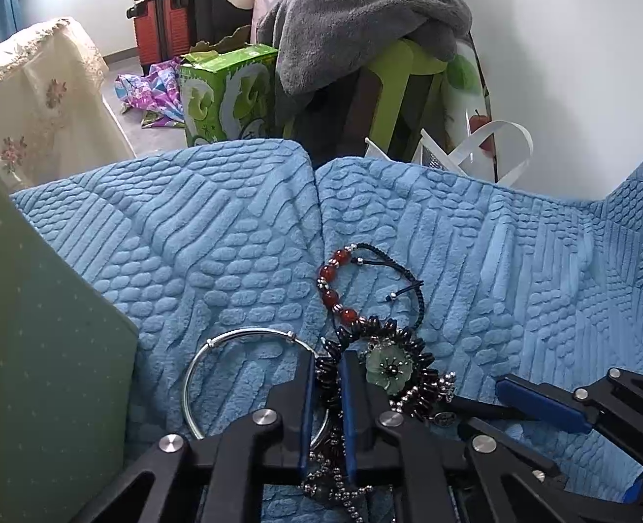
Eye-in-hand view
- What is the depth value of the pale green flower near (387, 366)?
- It's 12.0 centimeters away.
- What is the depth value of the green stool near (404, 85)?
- It's 42.5 centimeters away.
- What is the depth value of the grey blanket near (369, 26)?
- It's 33.6 centimeters away.
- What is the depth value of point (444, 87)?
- It's 53.5 centimeters away.
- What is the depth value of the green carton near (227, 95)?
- It's 48.7 centimeters away.
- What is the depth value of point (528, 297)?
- It's 17.3 centimeters away.
